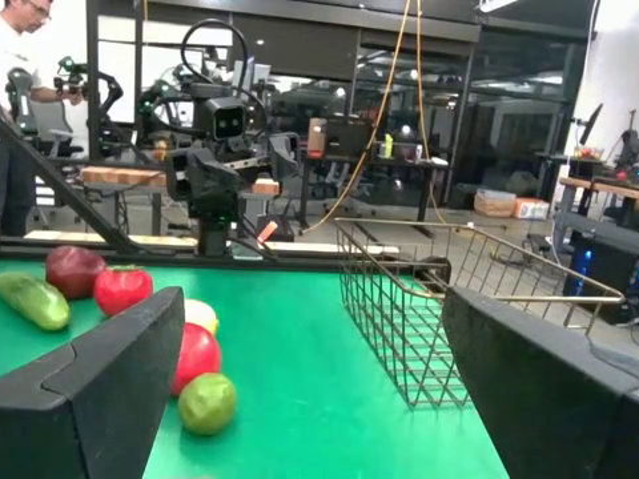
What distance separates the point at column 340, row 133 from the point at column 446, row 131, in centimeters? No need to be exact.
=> 165 cm.
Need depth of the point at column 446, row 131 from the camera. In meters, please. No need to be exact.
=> 4.99 m.
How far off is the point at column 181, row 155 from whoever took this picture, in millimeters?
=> 512 mm.
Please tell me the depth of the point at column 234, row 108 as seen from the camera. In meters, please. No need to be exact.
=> 0.55 m.
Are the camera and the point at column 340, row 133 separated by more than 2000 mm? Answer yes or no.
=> Yes.
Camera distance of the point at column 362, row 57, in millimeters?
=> 4416 mm.
